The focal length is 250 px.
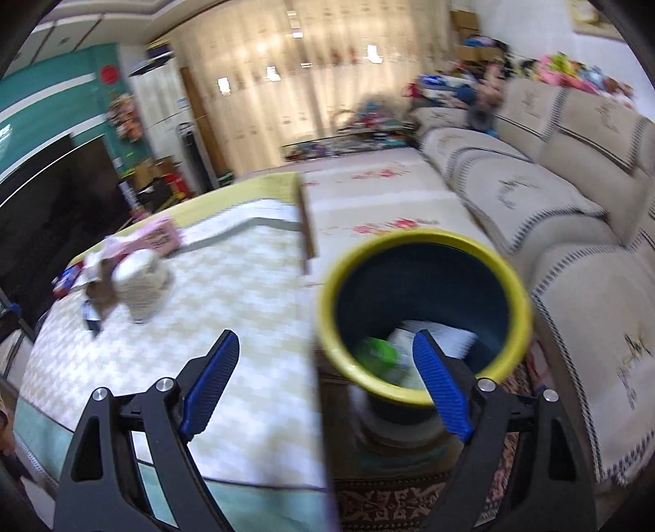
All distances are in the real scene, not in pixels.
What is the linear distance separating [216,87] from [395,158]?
85.55 inches

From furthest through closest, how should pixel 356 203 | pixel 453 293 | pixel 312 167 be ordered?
pixel 312 167 → pixel 356 203 → pixel 453 293

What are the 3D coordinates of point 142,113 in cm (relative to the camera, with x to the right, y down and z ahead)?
(-191.2, -161.1, 173.9)

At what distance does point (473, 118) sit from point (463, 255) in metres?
1.90

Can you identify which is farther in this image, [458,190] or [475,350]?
[458,190]

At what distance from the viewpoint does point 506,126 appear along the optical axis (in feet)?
4.16

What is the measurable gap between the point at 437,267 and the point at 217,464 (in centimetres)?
35.0

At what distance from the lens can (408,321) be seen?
411mm

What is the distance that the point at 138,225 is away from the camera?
0.44 metres

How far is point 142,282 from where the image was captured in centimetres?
23.0

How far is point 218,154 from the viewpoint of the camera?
2.59 metres

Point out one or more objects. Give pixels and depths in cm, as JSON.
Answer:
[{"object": "green-rimmed container", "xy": [376, 352], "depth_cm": 32.2}, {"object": "yellow-rimmed bin", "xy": [425, 302], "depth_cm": 38.0}, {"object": "flowered mattress", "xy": [381, 196], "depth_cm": 149.2}]

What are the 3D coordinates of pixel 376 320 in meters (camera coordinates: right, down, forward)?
(0.081, 0.083, 0.389)

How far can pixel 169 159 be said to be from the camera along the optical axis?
203.6cm

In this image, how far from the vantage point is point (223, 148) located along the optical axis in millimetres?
2649

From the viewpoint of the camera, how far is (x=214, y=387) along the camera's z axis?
0.08 metres

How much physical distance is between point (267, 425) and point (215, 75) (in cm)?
322.4

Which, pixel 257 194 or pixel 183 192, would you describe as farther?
pixel 183 192
